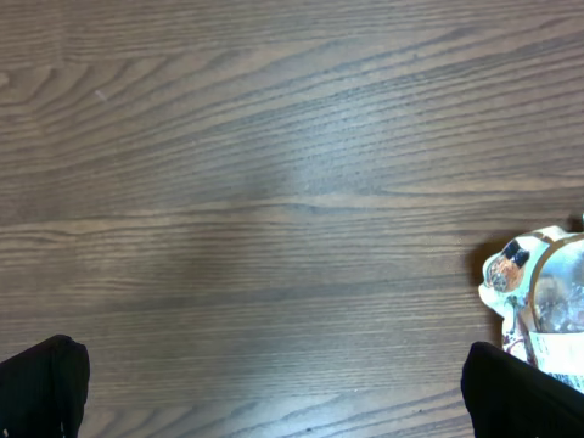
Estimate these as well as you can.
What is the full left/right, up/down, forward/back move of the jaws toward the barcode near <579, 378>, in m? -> 0.220 m to the right; 0.152 m down; 0.130 m forward
